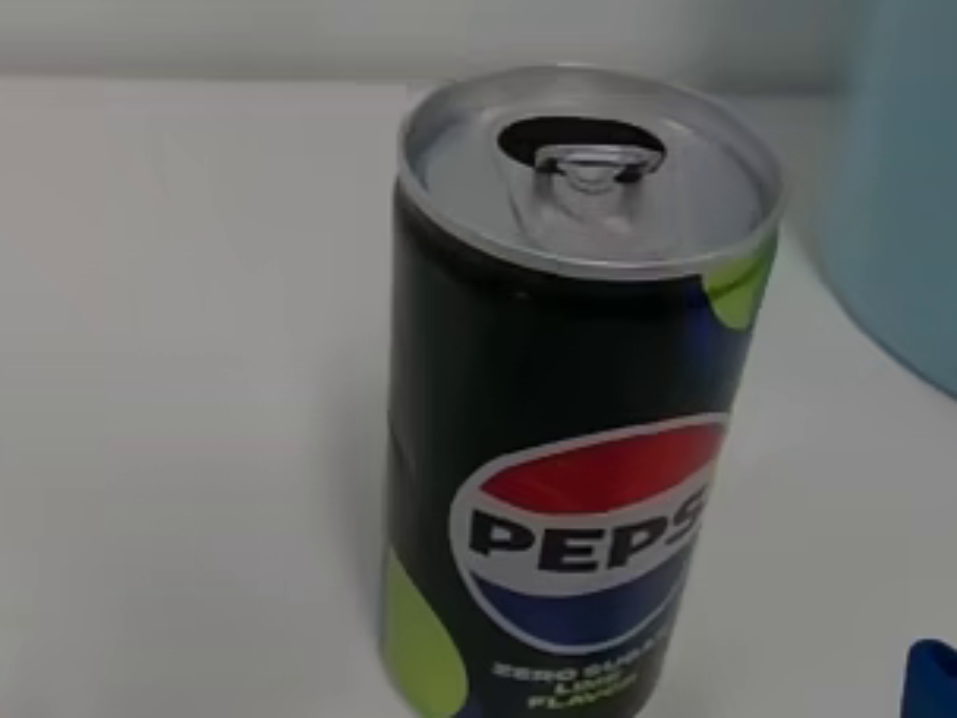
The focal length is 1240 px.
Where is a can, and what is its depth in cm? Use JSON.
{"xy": [580, 414], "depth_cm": 15.9}
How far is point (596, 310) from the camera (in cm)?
14.9
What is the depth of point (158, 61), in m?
0.396
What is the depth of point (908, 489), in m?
0.268
